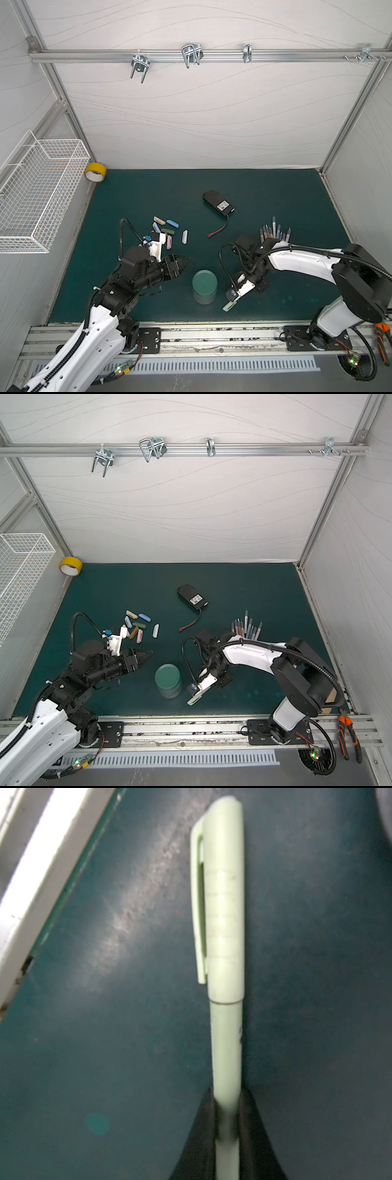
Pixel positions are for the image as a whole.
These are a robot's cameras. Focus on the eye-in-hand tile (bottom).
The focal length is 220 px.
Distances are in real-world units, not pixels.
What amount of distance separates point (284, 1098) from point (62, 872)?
122mm

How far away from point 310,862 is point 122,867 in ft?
0.218

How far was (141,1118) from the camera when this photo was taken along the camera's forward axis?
0.106 m

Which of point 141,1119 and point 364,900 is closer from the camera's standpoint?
point 364,900

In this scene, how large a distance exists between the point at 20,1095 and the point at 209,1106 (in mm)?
87

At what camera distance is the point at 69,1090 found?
0.107 meters

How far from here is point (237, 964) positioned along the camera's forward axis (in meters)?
0.072

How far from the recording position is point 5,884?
0.091m

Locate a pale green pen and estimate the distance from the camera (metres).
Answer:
(227, 1045), 0.078 metres

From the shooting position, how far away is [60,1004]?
0.098m

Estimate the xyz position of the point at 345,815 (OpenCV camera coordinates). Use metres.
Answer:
(0.051, -0.053, 0.066)

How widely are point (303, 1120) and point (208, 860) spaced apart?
10.8 cm

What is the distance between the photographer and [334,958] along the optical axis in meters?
0.077

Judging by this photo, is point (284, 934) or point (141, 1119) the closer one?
point (284, 934)

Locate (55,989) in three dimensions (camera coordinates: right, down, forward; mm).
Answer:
(-54, 1, 96)

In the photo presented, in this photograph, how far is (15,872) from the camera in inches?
3.51

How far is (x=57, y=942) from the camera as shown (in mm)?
92

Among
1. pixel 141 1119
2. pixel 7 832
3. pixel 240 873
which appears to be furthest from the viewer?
pixel 141 1119
